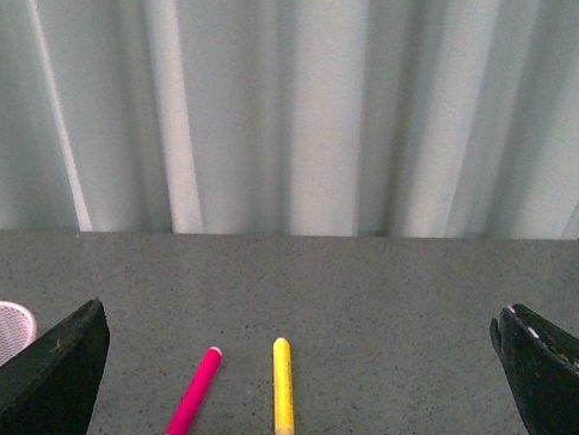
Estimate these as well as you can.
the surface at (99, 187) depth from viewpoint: 61 cm.
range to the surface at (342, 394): 42 cm.
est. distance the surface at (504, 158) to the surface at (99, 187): 52 cm.
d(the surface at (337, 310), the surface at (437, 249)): 19 cm.
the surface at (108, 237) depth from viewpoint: 64 cm.
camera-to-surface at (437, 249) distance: 64 cm.
